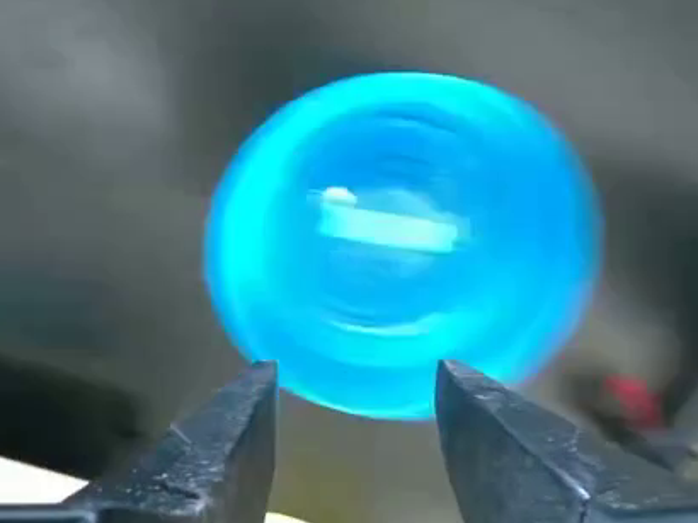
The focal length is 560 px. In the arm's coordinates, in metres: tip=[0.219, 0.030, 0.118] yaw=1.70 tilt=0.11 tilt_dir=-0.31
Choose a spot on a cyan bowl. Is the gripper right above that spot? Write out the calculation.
Cyan bowl: at (404, 246)
Where the gripper would land: (362, 213)
Gap right in the image ≈ 0.016 m
Gap up in the image ≈ -0.013 m
Image right, in the arm's axes = (cos(yaw), sin(yaw)) = (cos(1.70), sin(1.70)) = (-0.129, 0.992)
Image up, in the arm's axes = (-sin(yaw), cos(yaw)) = (-0.992, -0.129)
Move = gap right * image right + gap up * image up = 0.016 * (-0.129, 0.992) + (-0.013) * (-0.992, -0.129) = (0.011, 0.018) m
Goal = tip + move = (0.219, 0.030) + (0.011, 0.018) = (0.230, 0.048) m
Distance to move = sqrt(0.011^2 + 0.018^2) = 0.021 m
Lined up (within 0.02 m)? 0.021 >= 0.02, so no
